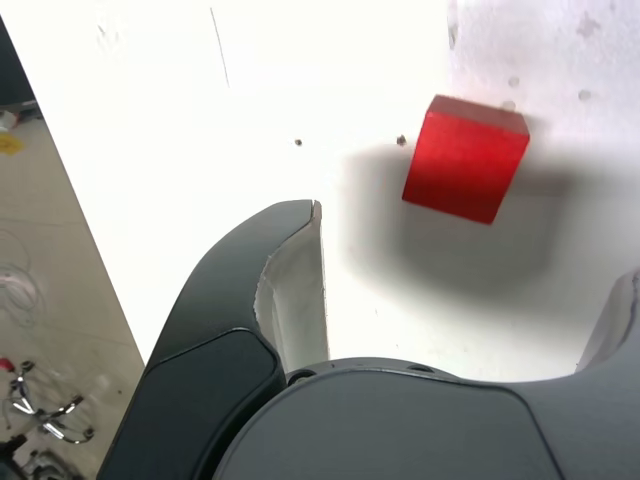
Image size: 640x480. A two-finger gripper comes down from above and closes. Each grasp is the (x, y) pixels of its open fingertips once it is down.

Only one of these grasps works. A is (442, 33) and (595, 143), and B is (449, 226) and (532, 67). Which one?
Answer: B

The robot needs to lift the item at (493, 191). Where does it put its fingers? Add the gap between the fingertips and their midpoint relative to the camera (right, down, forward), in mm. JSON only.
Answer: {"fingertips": [[398, 133], [531, 168]], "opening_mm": 63, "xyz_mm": [69, -43, 185]}

